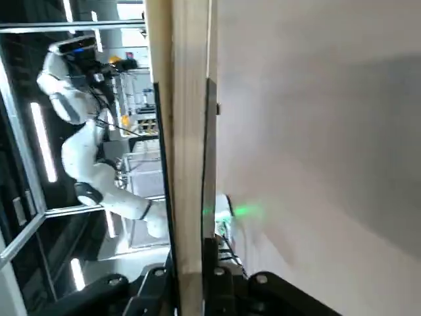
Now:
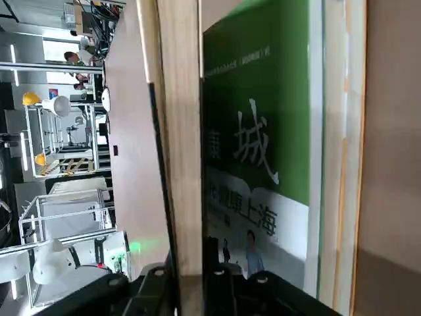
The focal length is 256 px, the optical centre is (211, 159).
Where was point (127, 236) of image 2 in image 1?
[230, 200]
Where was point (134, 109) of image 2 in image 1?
[272, 55]
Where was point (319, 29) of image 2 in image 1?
out of view
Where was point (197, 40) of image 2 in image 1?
moved
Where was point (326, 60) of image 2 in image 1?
out of view
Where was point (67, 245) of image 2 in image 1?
hidden
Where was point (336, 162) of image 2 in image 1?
out of view
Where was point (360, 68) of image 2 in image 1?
out of view
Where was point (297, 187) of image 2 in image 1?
out of view
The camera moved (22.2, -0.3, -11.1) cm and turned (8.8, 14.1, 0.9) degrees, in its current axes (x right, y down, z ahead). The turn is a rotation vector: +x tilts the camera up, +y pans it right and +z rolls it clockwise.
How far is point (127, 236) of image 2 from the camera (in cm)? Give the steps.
In image 1: (230, 200)
Lens distortion: small
With the camera's turn undone = (230, 200) rotated by (-8.8, -14.1, -0.9) degrees = (167, 243)
Disparity in x = 167 − 127 = 40 px
Pixels from centre = 167 − 211 = -44 px
Depth = (focal length × move right − pixels from centre × move ahead) / disparity = (256 × 22.2 − (-44) × (-11.1)) / 40 = (5683.2 − 488.4) / 40 = 5194.8 / 40 = 129.9 cm
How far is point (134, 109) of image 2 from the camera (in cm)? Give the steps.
In image 1: (272, 55)
Lens distortion: small
With the camera's turn undone = (272, 55) rotated by (-8.8, -14.1, -0.9) degrees = (205, 100)
Disparity in x = 205 − 134 = 71 px
Pixels from centre = 205 − 211 = -6 px
Depth = (focal length × move right − pixels from centre × move ahead) / disparity = (256 × 22.2 − (-6) × (-11.1)) / 71 = (5683.2 − 66.6) / 71 = 5616.6 / 71 = 79.1 cm
